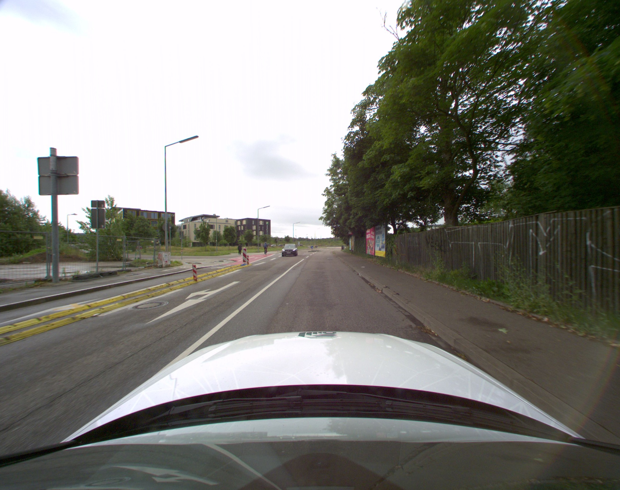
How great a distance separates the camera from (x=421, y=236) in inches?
432

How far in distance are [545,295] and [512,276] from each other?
28.3 inches

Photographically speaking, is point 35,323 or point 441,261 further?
point 441,261

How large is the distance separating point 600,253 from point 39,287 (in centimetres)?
1555

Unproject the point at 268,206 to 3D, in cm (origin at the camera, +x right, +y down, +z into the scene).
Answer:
(-881, -705, 4452)

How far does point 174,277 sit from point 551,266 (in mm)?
13600

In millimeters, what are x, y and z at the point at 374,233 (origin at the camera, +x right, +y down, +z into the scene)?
(5420, -894, 20953)

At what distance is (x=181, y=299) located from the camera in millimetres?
6614

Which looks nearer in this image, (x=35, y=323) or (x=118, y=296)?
(x=35, y=323)

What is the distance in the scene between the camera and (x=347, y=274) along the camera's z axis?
37.6ft

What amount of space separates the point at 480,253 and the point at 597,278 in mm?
3007

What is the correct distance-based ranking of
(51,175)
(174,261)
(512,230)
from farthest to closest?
(174,261) > (51,175) > (512,230)

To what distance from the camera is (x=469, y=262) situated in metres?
7.49

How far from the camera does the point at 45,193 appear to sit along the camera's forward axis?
9.17 m

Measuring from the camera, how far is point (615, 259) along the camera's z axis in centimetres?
378

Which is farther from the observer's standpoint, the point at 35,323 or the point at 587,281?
the point at 35,323

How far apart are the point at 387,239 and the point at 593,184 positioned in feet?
38.6

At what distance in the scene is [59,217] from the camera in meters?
8.99

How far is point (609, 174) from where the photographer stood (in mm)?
4195

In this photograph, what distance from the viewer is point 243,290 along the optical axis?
25.3 ft

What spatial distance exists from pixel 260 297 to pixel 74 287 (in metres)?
7.38

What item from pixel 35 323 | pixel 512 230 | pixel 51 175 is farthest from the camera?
pixel 51 175

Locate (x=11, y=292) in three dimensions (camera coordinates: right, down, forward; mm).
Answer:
(-9752, 1555, 7478)
